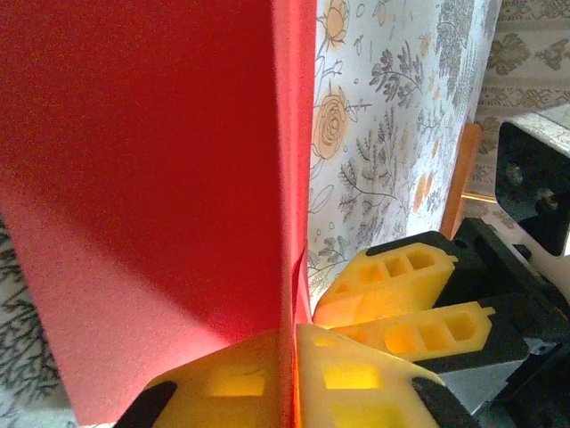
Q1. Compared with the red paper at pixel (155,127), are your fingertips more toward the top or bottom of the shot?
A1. bottom

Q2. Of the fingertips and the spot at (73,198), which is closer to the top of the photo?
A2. the spot at (73,198)

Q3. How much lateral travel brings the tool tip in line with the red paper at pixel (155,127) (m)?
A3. left 0.029

